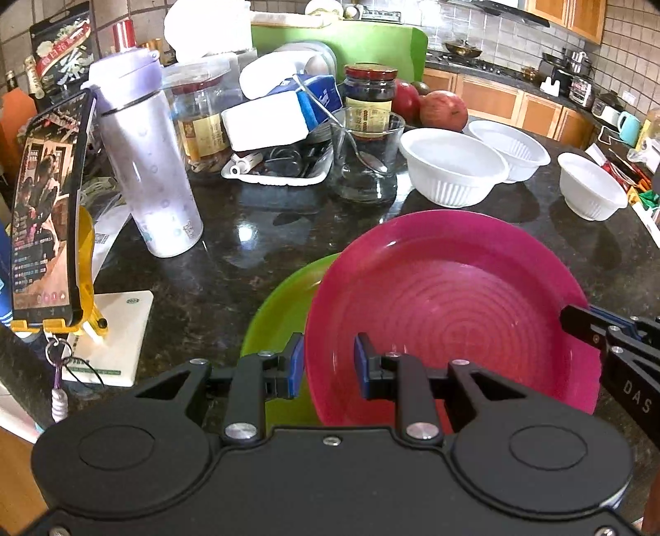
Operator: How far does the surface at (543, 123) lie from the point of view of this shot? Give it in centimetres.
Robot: around 194.4 cm
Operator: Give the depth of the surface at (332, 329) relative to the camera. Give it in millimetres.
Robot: around 172 mm
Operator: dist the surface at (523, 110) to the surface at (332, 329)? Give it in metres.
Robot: around 2.738 m
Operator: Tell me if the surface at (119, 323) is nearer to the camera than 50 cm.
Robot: yes
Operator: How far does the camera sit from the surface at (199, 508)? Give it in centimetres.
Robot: around 3.6 cm
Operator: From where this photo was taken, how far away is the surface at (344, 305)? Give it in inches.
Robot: around 7.2 in
